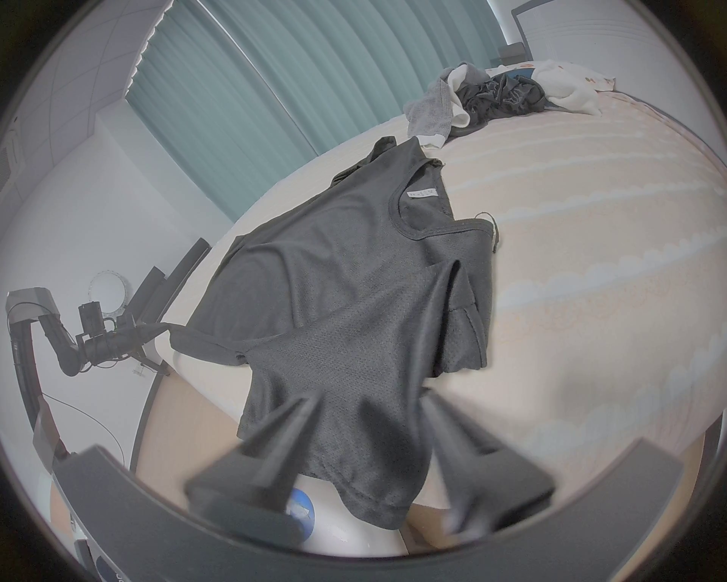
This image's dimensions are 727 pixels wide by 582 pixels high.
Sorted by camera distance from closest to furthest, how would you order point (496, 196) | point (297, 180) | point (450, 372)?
1. point (450, 372)
2. point (496, 196)
3. point (297, 180)

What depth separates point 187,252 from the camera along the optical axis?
1792 mm

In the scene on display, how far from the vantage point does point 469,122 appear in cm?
27.9

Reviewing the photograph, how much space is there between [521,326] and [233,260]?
1.845 ft

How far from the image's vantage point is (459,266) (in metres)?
0.128

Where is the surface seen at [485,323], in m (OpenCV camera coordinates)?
(0.068, 0.018, 0.098)

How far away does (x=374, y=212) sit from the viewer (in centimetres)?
23.5

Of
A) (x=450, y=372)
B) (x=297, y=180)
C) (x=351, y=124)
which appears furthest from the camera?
(x=351, y=124)

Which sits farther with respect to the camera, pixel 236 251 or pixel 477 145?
pixel 236 251

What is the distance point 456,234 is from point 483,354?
9.2 centimetres

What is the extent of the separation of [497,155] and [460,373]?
27.7 centimetres

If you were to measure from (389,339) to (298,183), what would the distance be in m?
0.830

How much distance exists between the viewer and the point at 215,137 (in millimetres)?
1341

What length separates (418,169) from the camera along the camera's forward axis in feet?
0.792

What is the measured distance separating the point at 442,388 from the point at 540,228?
5.31 inches

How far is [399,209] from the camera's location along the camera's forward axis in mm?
204

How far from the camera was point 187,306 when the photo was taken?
52.6 cm

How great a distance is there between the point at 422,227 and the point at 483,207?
6.2 centimetres

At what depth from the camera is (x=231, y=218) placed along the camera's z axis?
2299 mm

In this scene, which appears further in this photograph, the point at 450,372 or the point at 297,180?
the point at 297,180

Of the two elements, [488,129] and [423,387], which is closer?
[423,387]

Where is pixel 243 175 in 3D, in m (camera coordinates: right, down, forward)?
(-1.293, -1.256, 1.732)

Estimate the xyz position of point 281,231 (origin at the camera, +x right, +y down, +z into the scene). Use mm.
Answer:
(-165, -122, 372)
